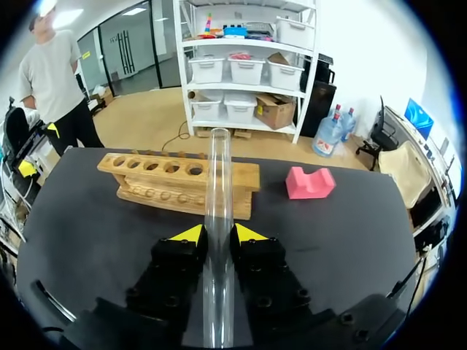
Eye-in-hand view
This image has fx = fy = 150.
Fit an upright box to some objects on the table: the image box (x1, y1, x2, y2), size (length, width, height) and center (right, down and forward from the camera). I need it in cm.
- pink foam block: [285, 167, 336, 199], [8.8, 3.9, 3.9], [13.5, 2.0, 25.0] cm

